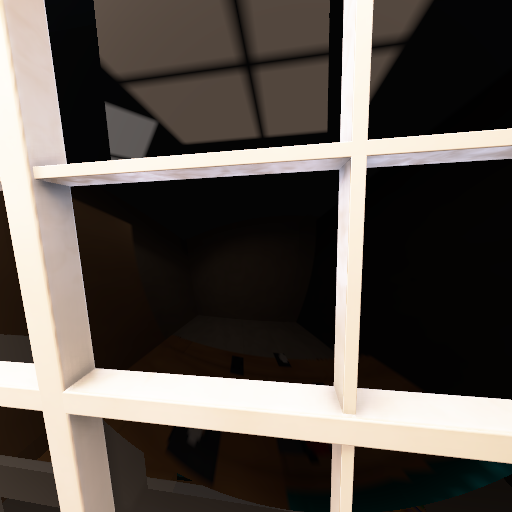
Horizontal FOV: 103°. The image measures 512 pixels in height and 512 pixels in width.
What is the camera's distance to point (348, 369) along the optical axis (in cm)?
18.3

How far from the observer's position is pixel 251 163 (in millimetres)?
171

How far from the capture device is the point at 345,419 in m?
0.185

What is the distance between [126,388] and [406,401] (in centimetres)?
29.5

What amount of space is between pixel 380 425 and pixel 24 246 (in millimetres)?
384

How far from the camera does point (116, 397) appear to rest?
217mm

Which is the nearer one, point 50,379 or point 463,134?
point 463,134

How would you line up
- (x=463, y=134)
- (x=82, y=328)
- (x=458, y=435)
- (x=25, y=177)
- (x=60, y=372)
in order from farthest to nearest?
(x=82, y=328)
(x=60, y=372)
(x=25, y=177)
(x=458, y=435)
(x=463, y=134)

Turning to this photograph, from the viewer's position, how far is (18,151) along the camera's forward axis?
7.62 inches

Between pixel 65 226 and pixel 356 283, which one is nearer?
pixel 356 283

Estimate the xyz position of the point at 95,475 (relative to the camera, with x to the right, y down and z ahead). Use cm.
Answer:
(-20.7, 28.3, 26.2)

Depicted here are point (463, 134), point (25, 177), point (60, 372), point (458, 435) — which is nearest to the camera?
point (463, 134)

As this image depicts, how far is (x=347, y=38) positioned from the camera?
167mm

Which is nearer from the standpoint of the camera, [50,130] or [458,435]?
[458,435]

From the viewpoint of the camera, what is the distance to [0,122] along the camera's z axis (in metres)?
0.192

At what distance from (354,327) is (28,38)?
0.411 m

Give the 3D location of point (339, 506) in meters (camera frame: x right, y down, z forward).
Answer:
(0.084, 0.252, 0.204)

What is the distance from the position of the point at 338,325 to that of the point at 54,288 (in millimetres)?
300

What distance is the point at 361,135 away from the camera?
157 millimetres

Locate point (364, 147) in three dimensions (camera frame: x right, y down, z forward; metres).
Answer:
(0.085, -0.085, 0.158)

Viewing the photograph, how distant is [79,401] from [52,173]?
0.242 meters

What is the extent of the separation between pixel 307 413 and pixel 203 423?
0.105 meters

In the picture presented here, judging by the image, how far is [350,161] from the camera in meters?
0.162
